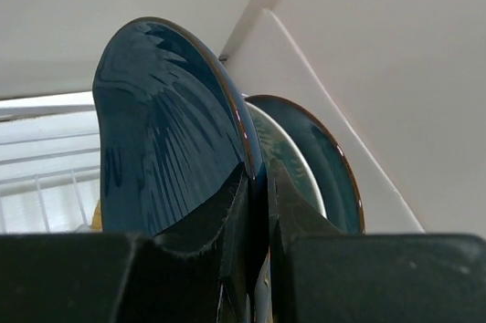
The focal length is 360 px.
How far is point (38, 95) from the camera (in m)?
0.414
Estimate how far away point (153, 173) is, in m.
0.183
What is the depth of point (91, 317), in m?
0.029
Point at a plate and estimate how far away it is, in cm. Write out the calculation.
Pixel: (311, 137)
Opposite edges: (274, 95), (364, 226)
Size in the image = √((364 − 274)² + (226 − 95)²) = 159 px
True size ≈ 13.2 cm
Depth = focal length × true size ÷ size in the image = 360 × 13.2 ÷ 159 = 29.9 cm
